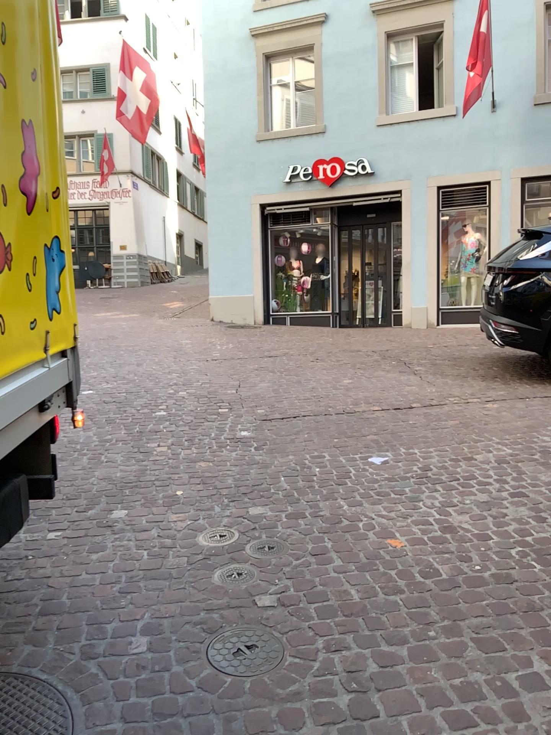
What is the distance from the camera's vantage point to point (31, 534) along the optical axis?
309 cm

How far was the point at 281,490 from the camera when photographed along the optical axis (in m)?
3.67

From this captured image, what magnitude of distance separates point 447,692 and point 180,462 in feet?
8.49

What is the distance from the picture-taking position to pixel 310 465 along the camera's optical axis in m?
4.11

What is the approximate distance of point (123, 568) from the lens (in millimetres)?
2740

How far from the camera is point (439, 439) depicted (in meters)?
4.53

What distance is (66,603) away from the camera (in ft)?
8.11

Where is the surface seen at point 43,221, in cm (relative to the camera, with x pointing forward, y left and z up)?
(229, 87, 54)

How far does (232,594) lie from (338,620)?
1.52 ft

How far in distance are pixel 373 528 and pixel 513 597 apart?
31.5 inches

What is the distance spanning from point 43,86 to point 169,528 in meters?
2.10

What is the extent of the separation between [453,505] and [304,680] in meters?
1.64

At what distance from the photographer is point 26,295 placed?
2131 mm

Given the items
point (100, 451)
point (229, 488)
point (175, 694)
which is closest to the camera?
point (175, 694)

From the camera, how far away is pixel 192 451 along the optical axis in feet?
14.6

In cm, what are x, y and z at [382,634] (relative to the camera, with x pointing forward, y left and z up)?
(223, -38, -98)

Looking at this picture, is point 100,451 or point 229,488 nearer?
point 229,488

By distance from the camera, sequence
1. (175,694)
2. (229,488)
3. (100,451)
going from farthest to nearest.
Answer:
(100,451), (229,488), (175,694)

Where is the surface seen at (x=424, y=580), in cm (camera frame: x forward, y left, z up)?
(260, -63, -91)

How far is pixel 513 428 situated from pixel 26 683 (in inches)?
149

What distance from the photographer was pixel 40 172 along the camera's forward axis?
2271 mm

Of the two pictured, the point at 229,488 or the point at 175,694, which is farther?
the point at 229,488
